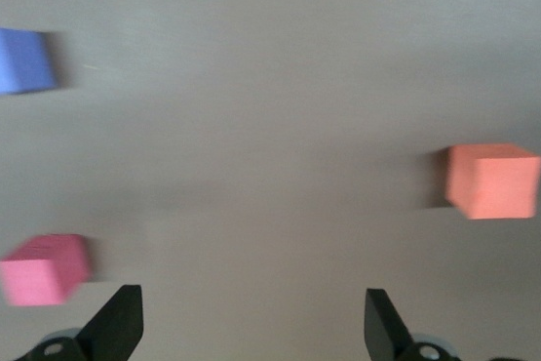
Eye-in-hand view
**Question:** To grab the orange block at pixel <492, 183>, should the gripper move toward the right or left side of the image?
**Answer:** right

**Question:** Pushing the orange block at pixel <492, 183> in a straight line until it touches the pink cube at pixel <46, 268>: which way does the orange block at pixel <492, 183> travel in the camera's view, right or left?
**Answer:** left

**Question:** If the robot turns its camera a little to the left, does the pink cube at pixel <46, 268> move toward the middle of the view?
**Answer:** yes

